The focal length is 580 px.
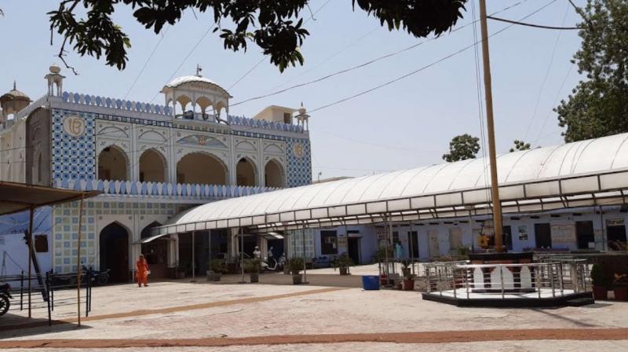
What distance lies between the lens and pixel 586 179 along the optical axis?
44.9ft

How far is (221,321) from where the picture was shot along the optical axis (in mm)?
11930

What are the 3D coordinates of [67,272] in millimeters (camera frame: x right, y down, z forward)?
(-10761, 4205, 25453)

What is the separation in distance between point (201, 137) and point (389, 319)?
2226cm

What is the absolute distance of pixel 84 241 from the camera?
2634 cm

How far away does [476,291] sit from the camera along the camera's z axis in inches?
537

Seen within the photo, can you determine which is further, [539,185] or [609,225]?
[609,225]

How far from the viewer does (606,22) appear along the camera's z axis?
29.3 metres

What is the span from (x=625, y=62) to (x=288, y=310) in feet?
78.8

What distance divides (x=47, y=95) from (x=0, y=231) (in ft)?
25.7

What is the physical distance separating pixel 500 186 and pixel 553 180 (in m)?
1.44

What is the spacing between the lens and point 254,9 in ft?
14.5

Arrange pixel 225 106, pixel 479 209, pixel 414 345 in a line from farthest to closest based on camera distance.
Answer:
1. pixel 225 106
2. pixel 479 209
3. pixel 414 345

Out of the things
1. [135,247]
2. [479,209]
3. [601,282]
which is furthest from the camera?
[135,247]

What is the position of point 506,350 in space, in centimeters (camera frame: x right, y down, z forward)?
(255, 231, 770)

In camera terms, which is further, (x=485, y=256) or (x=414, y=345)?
(x=485, y=256)

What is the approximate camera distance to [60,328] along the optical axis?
1205 centimetres

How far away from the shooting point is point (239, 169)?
37500mm

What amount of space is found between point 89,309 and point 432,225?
25.6 meters

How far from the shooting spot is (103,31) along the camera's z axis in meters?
4.72

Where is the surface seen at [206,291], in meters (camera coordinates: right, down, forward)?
(-3.66, 3.96, 19.91)

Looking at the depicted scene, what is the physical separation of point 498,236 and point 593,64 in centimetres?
2103
